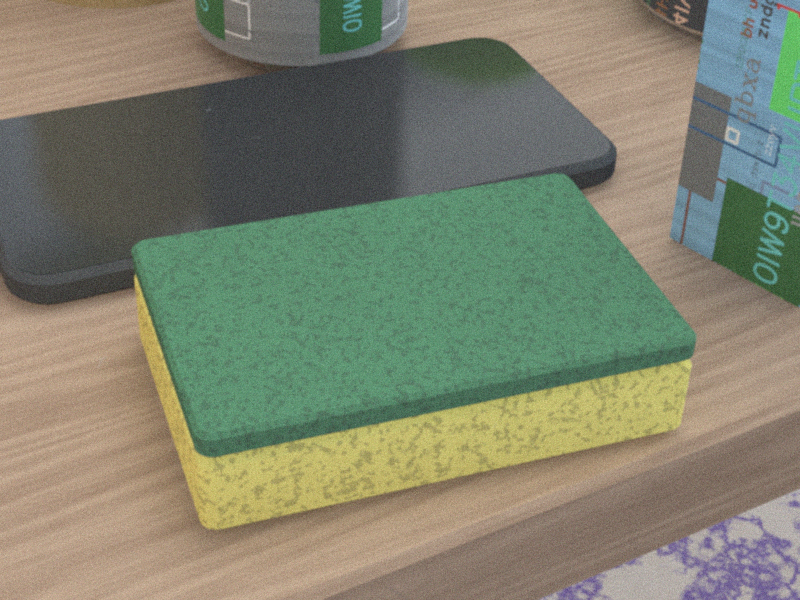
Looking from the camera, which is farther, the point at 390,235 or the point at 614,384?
the point at 390,235

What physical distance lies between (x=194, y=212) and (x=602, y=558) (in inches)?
4.97

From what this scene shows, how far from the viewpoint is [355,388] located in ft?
0.90

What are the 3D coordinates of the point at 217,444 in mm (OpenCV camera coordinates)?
(-33, 26, 264)

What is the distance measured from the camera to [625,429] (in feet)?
0.98

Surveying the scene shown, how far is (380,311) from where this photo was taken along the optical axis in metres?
0.29

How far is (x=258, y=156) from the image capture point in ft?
1.22

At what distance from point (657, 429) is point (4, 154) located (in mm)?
179

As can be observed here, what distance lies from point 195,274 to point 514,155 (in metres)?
0.11

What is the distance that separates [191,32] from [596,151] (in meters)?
0.14

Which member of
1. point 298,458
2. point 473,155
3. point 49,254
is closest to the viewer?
point 298,458

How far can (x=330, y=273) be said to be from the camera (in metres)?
0.30

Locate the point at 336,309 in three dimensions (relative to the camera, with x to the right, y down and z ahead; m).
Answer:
(-0.013, 0.002, 0.294)

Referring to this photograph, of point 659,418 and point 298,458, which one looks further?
point 659,418

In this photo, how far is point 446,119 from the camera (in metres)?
0.39

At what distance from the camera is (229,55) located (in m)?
0.43

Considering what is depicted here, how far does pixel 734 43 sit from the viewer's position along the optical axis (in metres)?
0.32
